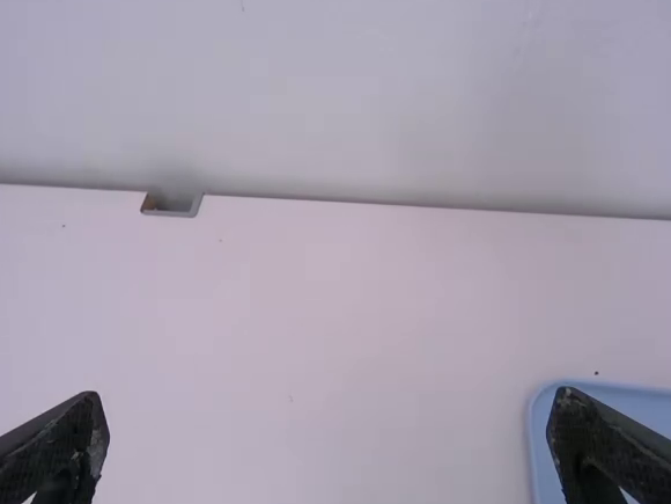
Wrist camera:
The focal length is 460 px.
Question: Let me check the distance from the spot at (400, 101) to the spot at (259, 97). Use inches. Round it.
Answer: 5 in

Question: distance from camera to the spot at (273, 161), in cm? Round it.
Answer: 47 cm

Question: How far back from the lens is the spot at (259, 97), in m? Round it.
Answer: 0.41 m

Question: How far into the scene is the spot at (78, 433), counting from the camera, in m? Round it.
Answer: 0.08 m

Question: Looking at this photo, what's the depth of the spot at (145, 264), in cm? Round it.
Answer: 45 cm

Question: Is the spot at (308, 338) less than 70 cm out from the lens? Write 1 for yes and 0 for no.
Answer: 1

